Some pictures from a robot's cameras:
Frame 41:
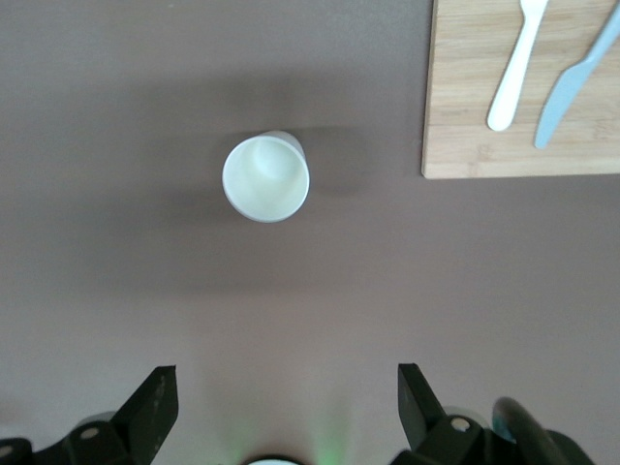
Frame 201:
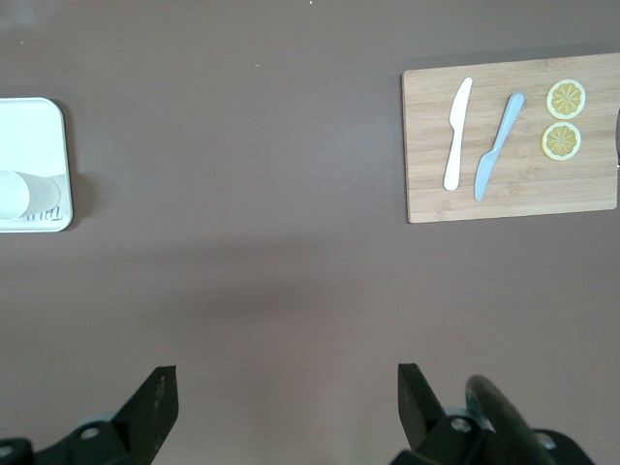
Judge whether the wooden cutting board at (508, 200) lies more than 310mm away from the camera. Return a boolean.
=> True
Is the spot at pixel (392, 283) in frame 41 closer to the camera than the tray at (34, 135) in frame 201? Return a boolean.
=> True
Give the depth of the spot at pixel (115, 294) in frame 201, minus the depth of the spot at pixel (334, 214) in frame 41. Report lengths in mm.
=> 229
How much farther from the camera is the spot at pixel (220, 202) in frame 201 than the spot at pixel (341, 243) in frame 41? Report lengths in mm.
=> 188
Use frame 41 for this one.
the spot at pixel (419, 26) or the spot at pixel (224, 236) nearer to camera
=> spot at pixel (419, 26)
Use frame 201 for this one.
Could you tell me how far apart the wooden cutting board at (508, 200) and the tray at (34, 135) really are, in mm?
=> 785
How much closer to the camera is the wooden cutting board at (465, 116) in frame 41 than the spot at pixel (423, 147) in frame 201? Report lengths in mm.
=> 234
